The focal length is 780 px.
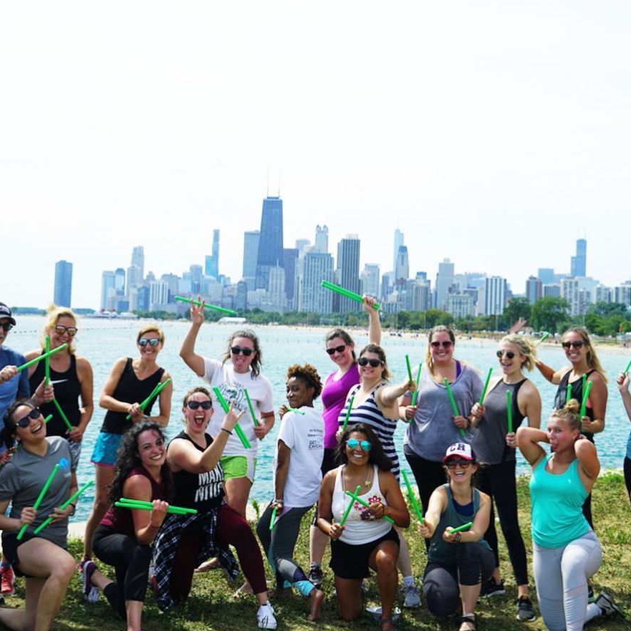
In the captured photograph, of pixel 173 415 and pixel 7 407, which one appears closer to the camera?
pixel 7 407

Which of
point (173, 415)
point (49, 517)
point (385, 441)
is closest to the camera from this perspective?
point (49, 517)

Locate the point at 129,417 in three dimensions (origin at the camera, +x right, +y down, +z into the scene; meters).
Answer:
(-1.52, 0.83, 6.45)

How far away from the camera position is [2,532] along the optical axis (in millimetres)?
5314

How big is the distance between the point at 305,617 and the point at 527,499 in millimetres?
4995

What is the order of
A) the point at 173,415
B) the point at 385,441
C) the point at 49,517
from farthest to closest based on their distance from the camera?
1. the point at 173,415
2. the point at 385,441
3. the point at 49,517

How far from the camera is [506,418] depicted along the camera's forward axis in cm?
623

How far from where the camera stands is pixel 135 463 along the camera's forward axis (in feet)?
18.4

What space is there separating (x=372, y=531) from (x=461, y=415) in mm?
1198

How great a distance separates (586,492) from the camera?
5780 millimetres

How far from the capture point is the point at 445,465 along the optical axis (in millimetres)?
5973

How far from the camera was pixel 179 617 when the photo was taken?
5813mm

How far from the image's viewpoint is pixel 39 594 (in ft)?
16.7

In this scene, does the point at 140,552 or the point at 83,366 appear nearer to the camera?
the point at 140,552

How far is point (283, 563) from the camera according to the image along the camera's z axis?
615 centimetres

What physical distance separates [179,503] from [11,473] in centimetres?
128

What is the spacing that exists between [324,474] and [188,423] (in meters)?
1.56

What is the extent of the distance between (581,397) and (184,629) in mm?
3589

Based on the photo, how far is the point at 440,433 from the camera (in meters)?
6.40

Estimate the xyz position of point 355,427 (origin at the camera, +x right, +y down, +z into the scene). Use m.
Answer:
(0.30, 0.85, 5.98)

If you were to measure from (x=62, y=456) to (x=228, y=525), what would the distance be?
137 centimetres

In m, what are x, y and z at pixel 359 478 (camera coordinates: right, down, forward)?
(0.34, 1.24, 6.03)

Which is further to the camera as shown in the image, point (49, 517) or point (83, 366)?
point (83, 366)
